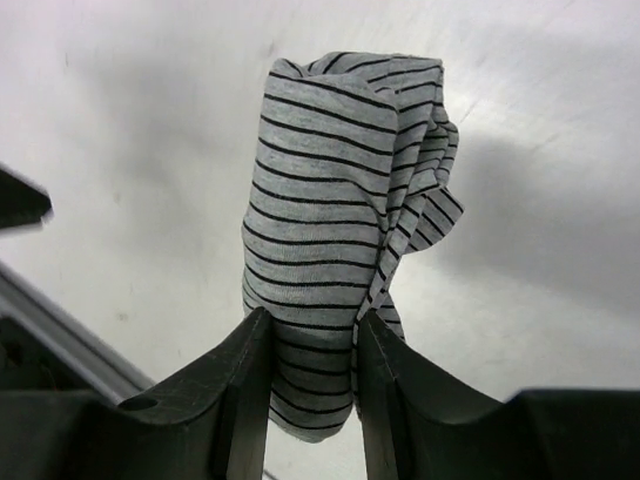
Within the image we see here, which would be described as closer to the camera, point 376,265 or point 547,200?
point 376,265

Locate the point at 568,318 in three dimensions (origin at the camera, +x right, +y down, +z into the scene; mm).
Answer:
(133, 42, 245)

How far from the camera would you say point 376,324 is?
12.1 centimetres

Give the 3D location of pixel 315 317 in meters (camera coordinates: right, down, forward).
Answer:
(-0.001, 0.021, 0.126)

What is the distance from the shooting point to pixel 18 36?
46.9 centimetres

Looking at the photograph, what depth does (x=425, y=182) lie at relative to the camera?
135 mm

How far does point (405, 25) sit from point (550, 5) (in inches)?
3.07

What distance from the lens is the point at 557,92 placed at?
242 mm

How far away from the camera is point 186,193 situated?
372 millimetres

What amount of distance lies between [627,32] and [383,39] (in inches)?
5.04

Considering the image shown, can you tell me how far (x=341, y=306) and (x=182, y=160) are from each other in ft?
0.93

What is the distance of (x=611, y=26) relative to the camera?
0.23 metres

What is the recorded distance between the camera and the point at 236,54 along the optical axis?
34.1cm

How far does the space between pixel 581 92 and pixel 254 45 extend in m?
0.21

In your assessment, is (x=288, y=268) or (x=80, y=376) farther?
(x=80, y=376)

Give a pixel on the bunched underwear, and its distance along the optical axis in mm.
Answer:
[320, 196], 121 mm

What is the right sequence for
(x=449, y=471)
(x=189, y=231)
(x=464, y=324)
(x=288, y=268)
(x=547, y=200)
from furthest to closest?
(x=189, y=231)
(x=464, y=324)
(x=547, y=200)
(x=288, y=268)
(x=449, y=471)

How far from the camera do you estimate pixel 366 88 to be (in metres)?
0.12
